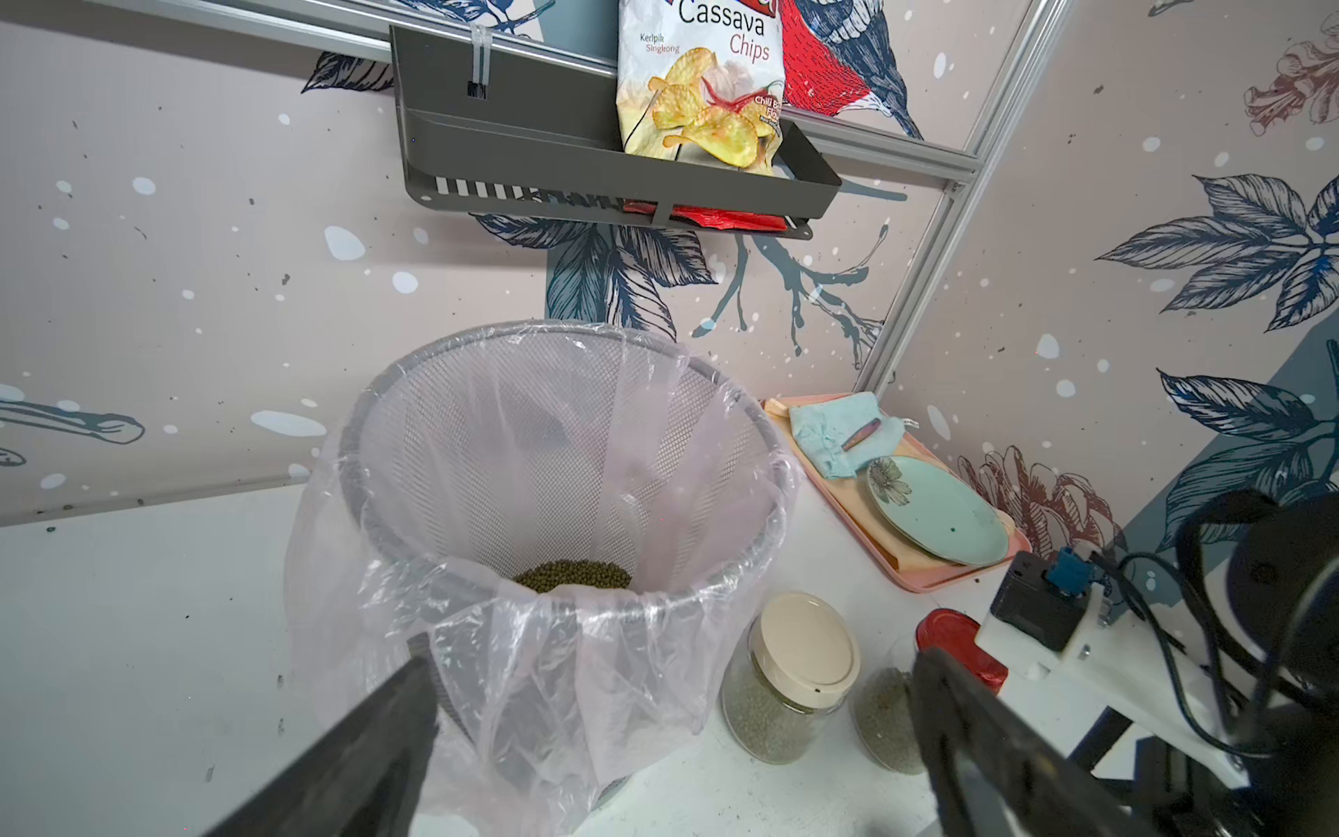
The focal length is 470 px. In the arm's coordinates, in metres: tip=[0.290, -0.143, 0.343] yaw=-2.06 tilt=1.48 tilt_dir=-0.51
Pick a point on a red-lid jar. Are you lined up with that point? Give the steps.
Red-lid jar: at (881, 717)
Spot straight below the gripper: below the image
Offset right in the image ~ 0.244 m
Offset up in the image ~ 0.157 m
Image right, in the arm's axes = (cos(yaw), sin(yaw)) = (cos(-2.06), sin(-2.06)) = (-0.470, -0.883)
Image up, in the arm's axes = (-sin(yaw), cos(yaw)) = (0.883, -0.470)
Move = offset right * image right + offset up * image up = 0.244 * (-0.470, -0.883) + 0.157 * (0.883, -0.470) = (0.024, -0.289) m
Goal = tip + move = (0.290, -0.143) + (0.024, -0.289) = (0.314, -0.432) m
Length of the move = sqrt(0.024**2 + (-0.289)**2) = 0.290 m
Lined up (within 0.02 m)? 0.290 >= 0.02, so no
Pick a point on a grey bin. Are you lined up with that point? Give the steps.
Grey bin: at (405, 405)
Spot straight below the gripper: below the image
Offset right in the image ~ -0.137 m
Offset up in the image ~ 0.175 m
Image right, in the arm's axes = (cos(yaw), sin(yaw)) = (cos(-2.06), sin(-2.06)) = (-0.470, -0.883)
Image up, in the arm's axes = (-sin(yaw), cos(yaw)) = (0.883, -0.470)
Move = offset right * image right + offset up * image up = -0.137 * (-0.470, -0.883) + 0.175 * (0.883, -0.470) = (0.219, 0.039) m
Goal = tip + move = (0.290, -0.143) + (0.219, 0.039) = (0.509, -0.104) m
Length of the move = sqrt(0.219**2 + 0.039**2) = 0.222 m
Lined up (within 0.02 m)? 0.222 >= 0.02, so no
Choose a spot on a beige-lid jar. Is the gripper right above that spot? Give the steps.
Beige-lid jar: at (787, 681)
Spot straight below the gripper: below the image
Offset right in the image ~ 0.133 m
Offset up in the image ~ 0.138 m
Image right, in the arm's axes = (cos(yaw), sin(yaw)) = (cos(-2.06), sin(-2.06)) = (-0.470, -0.883)
Image up, in the arm's axes = (-sin(yaw), cos(yaw)) = (0.883, -0.470)
Move = offset right * image right + offset up * image up = 0.133 * (-0.470, -0.883) + 0.138 * (0.883, -0.470) = (0.059, -0.182) m
Goal = tip + move = (0.290, -0.143) + (0.059, -0.182) = (0.349, -0.325) m
Length of the move = sqrt(0.059**2 + (-0.182)**2) = 0.191 m
Lined up (within 0.02 m)? 0.191 >= 0.02, so no
